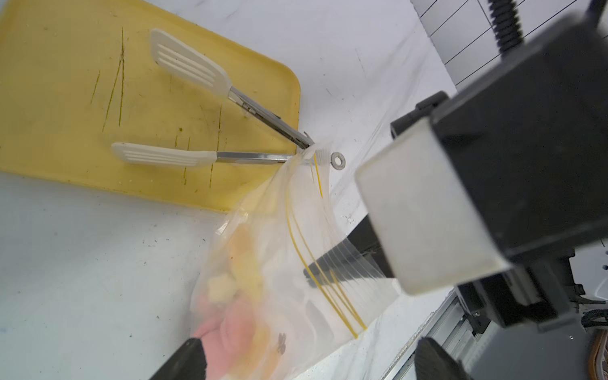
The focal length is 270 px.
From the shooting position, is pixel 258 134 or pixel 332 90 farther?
pixel 332 90

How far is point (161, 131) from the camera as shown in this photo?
0.983ft

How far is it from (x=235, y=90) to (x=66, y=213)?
0.200 meters

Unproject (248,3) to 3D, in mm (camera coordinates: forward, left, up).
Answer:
(418, 85, 266)

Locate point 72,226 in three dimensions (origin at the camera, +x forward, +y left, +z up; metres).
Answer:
(0.241, 0.207, -0.031)

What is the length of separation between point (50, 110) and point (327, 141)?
1.049 ft

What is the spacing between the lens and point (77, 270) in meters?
0.234

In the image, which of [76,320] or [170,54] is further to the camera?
[170,54]

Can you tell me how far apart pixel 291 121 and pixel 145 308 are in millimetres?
275

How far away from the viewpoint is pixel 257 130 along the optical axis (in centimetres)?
36.0

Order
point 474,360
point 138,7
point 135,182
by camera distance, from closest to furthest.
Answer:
point 135,182
point 138,7
point 474,360

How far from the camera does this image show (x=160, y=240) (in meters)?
0.272

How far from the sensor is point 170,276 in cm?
26.7

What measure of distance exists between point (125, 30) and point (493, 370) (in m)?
0.693

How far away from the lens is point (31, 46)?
26.2 centimetres

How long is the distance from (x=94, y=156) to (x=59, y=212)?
0.183 ft

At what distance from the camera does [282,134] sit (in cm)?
34.1

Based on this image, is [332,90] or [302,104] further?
[332,90]

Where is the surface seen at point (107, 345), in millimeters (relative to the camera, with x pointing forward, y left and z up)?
(230, 170, -125)

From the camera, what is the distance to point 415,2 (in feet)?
2.366

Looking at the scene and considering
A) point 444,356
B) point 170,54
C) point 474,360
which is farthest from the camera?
point 474,360

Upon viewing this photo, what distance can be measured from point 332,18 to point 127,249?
48.0cm

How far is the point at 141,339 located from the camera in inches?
9.55
